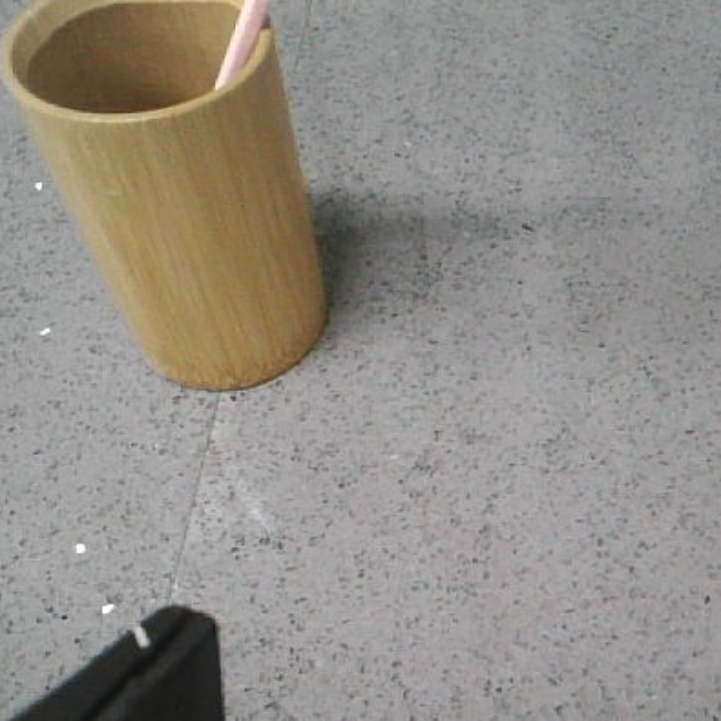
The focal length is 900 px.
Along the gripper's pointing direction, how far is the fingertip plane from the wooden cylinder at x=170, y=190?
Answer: Approximately 0.187 metres.
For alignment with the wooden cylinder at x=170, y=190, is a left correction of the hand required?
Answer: yes
